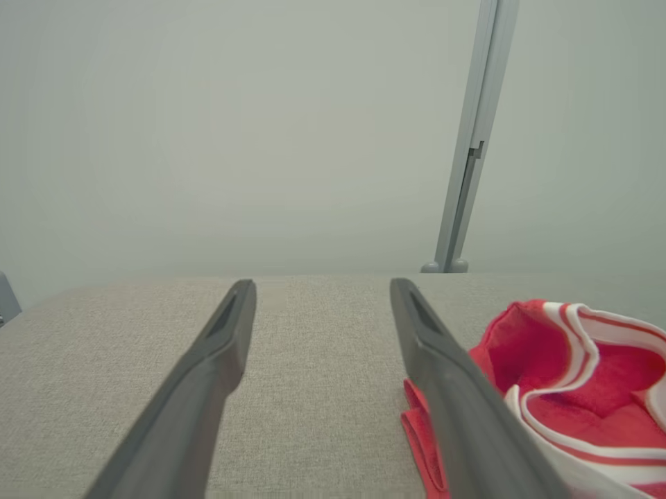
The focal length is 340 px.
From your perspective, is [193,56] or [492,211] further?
[492,211]

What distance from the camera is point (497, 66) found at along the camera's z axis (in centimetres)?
62.9

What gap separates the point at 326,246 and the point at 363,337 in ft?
1.396

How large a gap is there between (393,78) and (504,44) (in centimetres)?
21.1

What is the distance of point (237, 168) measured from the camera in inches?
25.60

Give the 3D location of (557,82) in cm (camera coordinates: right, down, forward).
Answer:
(43.2, -32.2, 64.8)

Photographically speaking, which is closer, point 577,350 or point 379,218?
point 577,350

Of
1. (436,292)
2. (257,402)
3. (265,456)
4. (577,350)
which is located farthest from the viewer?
(436,292)

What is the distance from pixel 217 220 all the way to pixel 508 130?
0.611 m

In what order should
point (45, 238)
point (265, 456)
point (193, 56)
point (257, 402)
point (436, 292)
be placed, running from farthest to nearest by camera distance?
1. point (45, 238)
2. point (193, 56)
3. point (436, 292)
4. point (257, 402)
5. point (265, 456)

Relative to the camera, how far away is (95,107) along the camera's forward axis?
1.910 ft

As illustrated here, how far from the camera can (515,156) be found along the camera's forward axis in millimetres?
698

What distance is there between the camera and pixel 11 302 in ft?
2.388

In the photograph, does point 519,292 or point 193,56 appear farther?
point 193,56

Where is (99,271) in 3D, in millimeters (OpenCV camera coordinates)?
(-497, 46, 703)

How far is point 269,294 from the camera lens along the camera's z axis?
1.286 ft

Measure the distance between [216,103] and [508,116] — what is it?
21.81 inches

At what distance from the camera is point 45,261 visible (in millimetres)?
685

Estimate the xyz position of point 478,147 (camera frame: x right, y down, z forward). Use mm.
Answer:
(293, -205, 687)

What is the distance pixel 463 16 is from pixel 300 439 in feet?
2.276

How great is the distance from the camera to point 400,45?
597 millimetres

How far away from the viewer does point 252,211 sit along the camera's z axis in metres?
0.685

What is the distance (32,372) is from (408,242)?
651mm
